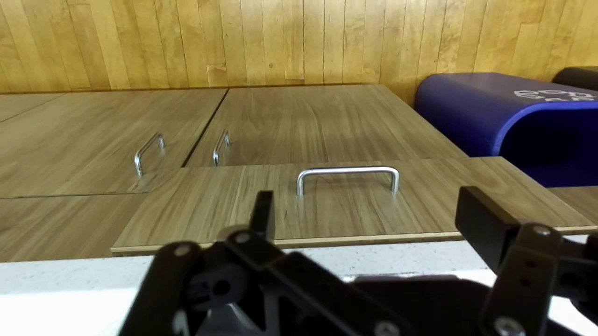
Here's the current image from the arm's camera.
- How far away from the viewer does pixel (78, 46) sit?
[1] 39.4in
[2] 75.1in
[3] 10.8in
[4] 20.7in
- 1
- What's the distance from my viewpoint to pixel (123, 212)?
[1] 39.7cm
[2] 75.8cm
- 1
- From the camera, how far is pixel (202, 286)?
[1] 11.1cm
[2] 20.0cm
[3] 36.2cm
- 1
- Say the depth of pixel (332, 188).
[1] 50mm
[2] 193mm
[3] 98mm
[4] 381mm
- 4
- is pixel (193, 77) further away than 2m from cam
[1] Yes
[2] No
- 2
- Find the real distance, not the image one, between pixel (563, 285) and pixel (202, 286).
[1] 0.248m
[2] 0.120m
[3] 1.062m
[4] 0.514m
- 2
